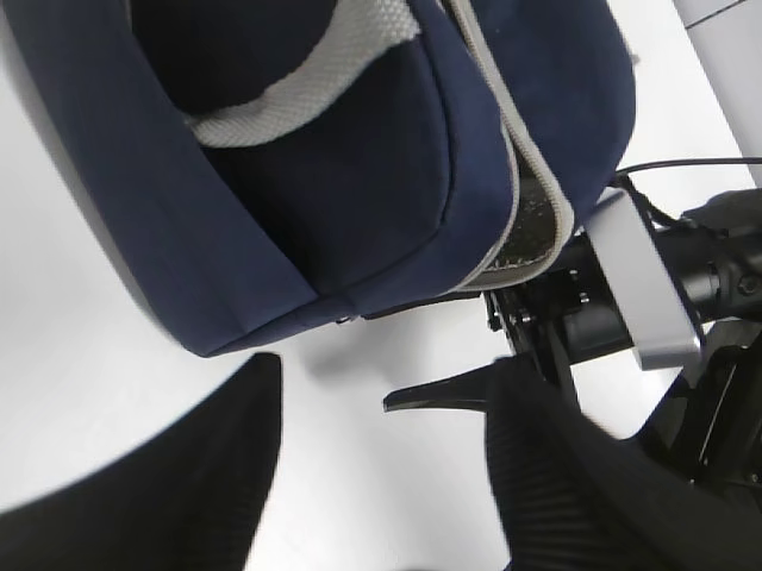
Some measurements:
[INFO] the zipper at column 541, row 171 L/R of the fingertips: Right.
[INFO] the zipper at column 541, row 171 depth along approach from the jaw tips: 12.7 centimeters.
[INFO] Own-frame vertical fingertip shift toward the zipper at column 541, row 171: Up.
